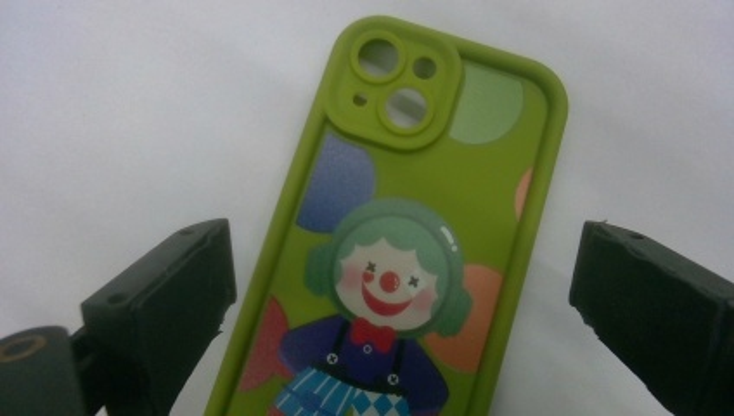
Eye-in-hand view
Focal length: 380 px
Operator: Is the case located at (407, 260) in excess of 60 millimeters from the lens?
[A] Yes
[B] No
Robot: A
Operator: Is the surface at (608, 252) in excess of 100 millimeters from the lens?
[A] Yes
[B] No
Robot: B
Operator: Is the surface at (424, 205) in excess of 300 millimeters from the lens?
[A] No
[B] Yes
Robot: A
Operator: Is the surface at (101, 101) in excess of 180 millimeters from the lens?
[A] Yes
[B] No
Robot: B
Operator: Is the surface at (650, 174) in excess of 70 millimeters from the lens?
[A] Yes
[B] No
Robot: A
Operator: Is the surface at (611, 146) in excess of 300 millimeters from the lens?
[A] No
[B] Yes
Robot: A
